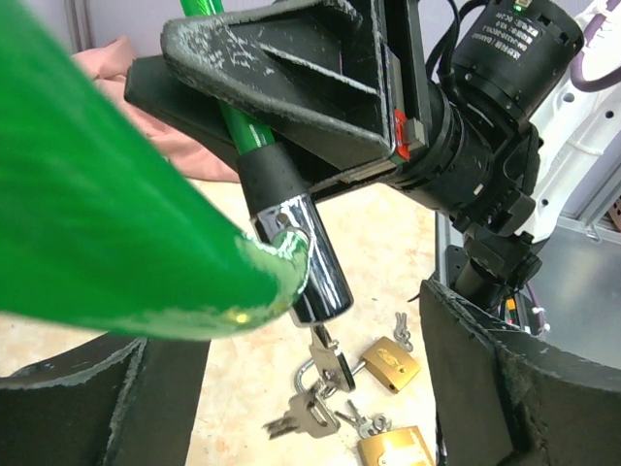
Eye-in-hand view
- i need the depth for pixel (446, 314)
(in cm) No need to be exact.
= 11
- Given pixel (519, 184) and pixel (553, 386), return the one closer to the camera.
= pixel (553, 386)
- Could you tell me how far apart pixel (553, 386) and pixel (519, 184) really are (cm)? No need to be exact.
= 23
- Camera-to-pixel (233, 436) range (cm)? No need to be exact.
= 40
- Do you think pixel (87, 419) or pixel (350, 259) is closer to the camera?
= pixel (87, 419)
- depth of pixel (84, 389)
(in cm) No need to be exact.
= 7
